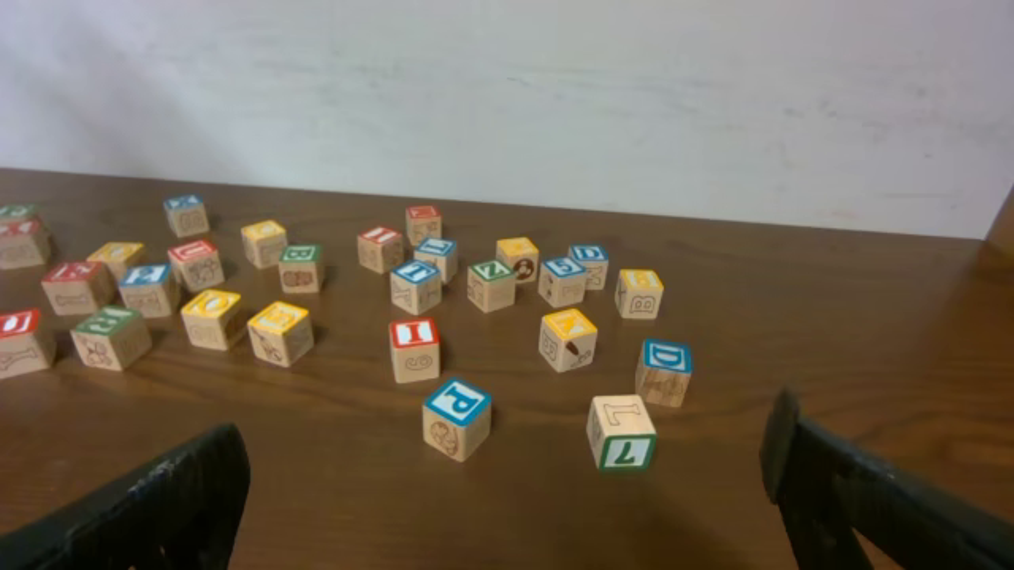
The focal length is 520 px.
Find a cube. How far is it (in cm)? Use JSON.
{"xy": [460, 404], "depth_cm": 29.3}
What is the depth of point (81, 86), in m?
0.571
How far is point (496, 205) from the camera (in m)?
0.620
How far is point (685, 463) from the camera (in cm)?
30.5
